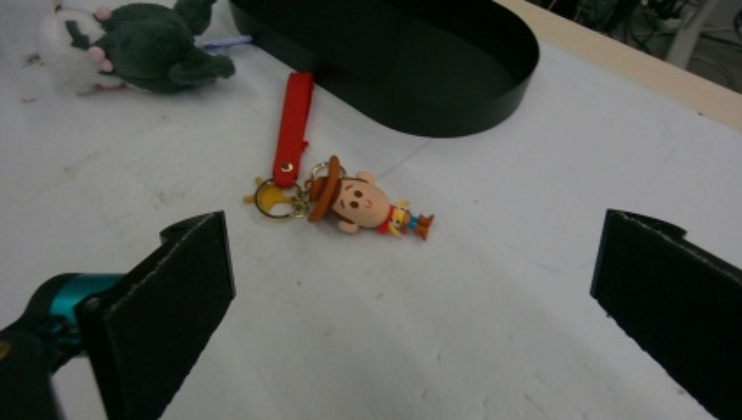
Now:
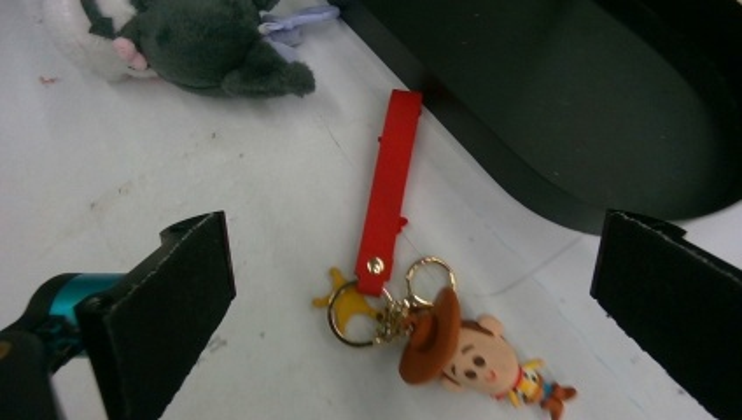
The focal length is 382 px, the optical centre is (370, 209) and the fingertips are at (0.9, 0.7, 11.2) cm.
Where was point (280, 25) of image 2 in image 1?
[209, 42]
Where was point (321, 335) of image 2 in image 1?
[251, 219]
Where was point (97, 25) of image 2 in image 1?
[77, 40]
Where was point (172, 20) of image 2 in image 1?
[132, 31]
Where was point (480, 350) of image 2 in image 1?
[358, 187]
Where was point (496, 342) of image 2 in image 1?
[370, 185]
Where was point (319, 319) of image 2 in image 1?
[249, 210]
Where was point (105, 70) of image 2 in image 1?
[79, 79]
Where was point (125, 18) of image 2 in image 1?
[97, 36]
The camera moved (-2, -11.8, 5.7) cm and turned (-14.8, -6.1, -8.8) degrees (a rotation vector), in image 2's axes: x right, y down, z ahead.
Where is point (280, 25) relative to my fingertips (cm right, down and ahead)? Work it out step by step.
Same point in image 1: (209, 42)
Lens distortion: small
Without the rotation = (209, 42) rotated by (14.8, 6.1, 8.8) degrees = (271, -108)
Parallax in y = -108 - 25 = -133 px
Pixels from centre = -108 - 209 = -317 px
Depth = (focal length * move down - pixels from centre * move ahead) / parallax = (382 * (-11.8) - (-317) * 5.7) / (-133) = (-4507.6 - (-1806.9)) / (-133) = -2700.7 / (-133) = 20.3 cm
Right of the camera = (x - centre x) * depth / focal length = (280 - 370) * 20.3 / 382 = -4.8 cm
Down from the camera = (y - centre y) * depth / focal length = (25 - 209) * 20.3 / 382 = -9.8 cm
From the fingertips = (right, down, depth) - fingertips = (-4.8, -9.8, 20.3) - (0.9, 0.7, 11.2) = (-5.7, -10.5, 9.1) cm
If I closed now, would that point be between the fingertips? no
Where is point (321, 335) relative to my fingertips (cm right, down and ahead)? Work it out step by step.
Same point in image 1: (251, 219)
Lens distortion: small
Without the rotation = (251, 219) rotated by (14.8, 6.1, 8.8) degrees = (299, 104)
Parallax in y = 104 - 335 = -231 px
Pixels from centre = 104 - 209 = -105 px
Depth = (focal length * move down - pixels from centre * move ahead) / parallax = (382 * (-11.8) - (-105) * 5.7) / (-231) = (-4507.6 - (-598.5)) / (-231) = -3909.1 / (-231) = 16.9 cm
Right of the camera = (x - centre x) * depth / focal length = (321 - 370) * 16.9 / 382 = -2.2 cm
Down from the camera = (y - centre y) * depth / focal length = (335 - 209) * 16.9 / 382 = 5.6 cm
From the fingertips = (right, down, depth) - fingertips = (-2.2, 5.6, 16.9) - (0.9, 0.7, 11.2) = (-3.1, 4.9, 5.7) cm
If I closed now, would that point be between the fingertips? no
